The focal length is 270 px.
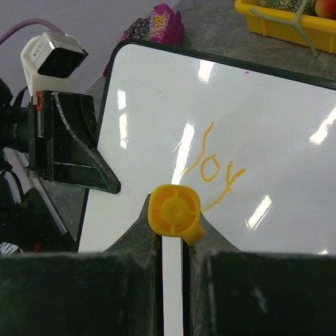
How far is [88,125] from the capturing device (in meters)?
0.315

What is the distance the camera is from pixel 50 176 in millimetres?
307

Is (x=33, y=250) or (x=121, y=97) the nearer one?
(x=121, y=97)

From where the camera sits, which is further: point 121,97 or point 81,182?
point 81,182

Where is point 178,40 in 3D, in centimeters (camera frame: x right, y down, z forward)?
(2.3, -26.4, 56.4)

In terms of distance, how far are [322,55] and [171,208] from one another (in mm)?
463

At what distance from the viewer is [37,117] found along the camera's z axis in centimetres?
29.4

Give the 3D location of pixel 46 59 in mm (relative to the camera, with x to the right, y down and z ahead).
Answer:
(-124, -111, 282)

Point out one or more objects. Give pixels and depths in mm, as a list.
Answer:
- marker (175, 210): 81 mm

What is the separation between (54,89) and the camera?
12.11 inches

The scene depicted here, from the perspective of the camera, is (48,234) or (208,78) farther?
(48,234)

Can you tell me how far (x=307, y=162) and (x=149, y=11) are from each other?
0.689m

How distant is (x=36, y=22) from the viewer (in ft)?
1.211

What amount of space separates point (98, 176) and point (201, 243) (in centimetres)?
22.0

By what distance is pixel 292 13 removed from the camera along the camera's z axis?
1.323ft

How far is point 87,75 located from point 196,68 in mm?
561

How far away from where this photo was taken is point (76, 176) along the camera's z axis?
1.013 ft

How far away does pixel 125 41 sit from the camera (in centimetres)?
26.7
